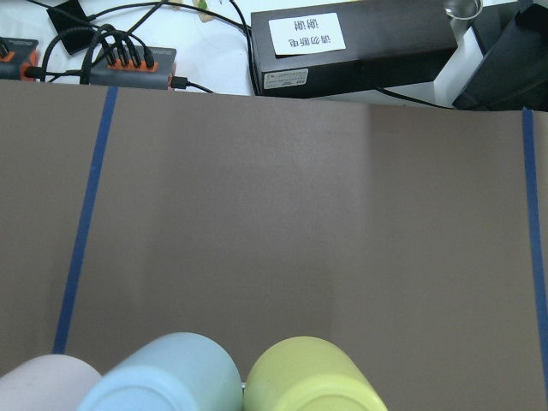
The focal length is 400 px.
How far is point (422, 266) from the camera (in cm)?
34.4
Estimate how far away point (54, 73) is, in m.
0.472
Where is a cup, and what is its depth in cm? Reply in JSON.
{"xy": [463, 20], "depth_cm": 47.6}
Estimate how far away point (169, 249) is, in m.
0.342
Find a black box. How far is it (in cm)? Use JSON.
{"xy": [400, 43], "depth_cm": 44.7}
